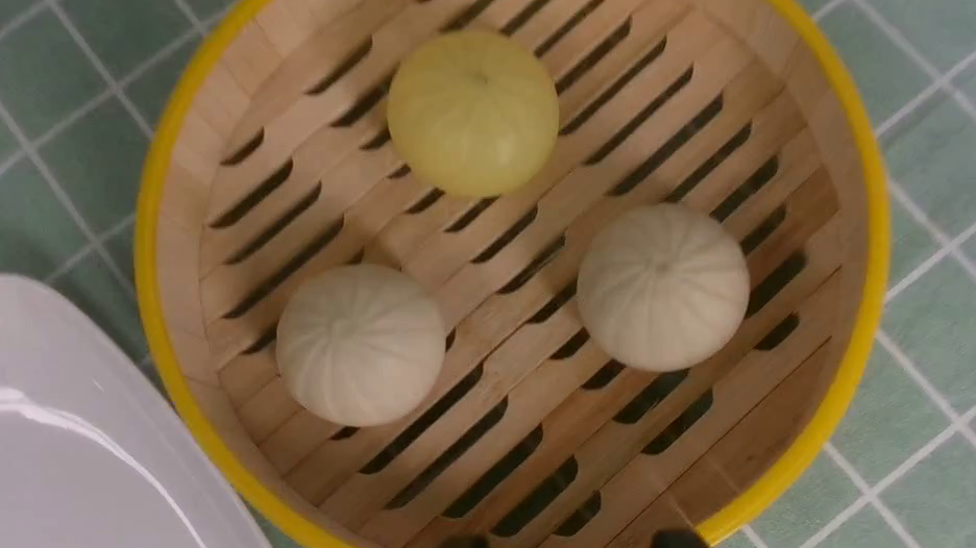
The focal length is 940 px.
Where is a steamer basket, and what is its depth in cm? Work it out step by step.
Location: (562, 453)
Opposite edges: (138, 285), (883, 285)
Apparent size = 883 - 138 = 745 px
True size ≈ 22.1 cm
Distance from the camera = focal length · true size / apparent size = 940 · 22.1 / 745 = 27.9 cm
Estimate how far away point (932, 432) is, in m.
0.330
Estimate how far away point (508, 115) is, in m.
0.297
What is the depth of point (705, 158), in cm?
32.6
